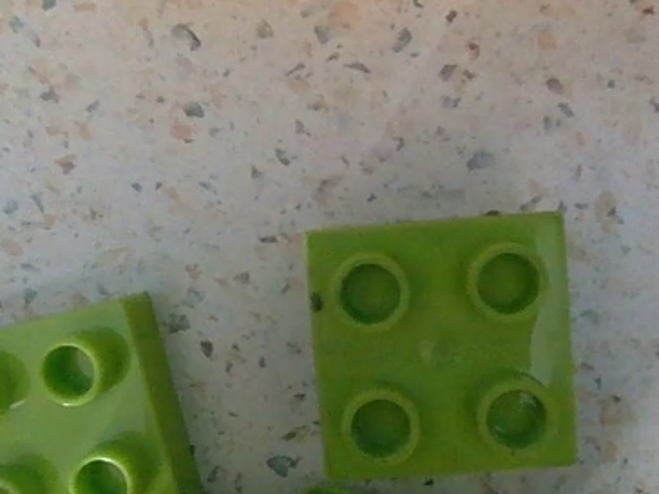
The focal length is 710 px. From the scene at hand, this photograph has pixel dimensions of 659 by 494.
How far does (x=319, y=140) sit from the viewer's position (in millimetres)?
105

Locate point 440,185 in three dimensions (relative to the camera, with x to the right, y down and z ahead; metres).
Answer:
(0.016, -0.009, 0.103)

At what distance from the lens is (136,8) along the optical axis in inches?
4.23

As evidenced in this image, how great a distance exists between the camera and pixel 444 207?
0.104m

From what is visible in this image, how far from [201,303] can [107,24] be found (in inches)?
1.70

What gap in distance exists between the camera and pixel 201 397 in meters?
0.109

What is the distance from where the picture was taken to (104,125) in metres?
0.109

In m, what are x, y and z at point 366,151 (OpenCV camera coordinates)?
(0.006, -0.014, 0.104)

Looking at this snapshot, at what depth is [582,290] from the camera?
102mm

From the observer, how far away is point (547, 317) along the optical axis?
83 millimetres

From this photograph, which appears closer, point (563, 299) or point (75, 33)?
point (563, 299)

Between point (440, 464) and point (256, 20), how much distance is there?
67 millimetres

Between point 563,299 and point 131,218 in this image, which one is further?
point 131,218

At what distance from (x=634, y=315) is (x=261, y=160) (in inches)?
2.34

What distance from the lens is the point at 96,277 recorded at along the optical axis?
110 millimetres

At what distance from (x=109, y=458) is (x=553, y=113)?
78 millimetres

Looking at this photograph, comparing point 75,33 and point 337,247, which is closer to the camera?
point 337,247

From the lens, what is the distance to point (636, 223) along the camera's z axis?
3.96 inches

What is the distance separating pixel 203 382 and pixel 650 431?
68 mm

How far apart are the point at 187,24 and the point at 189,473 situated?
6.6 cm

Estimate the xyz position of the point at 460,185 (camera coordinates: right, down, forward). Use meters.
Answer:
(0.019, -0.009, 0.103)
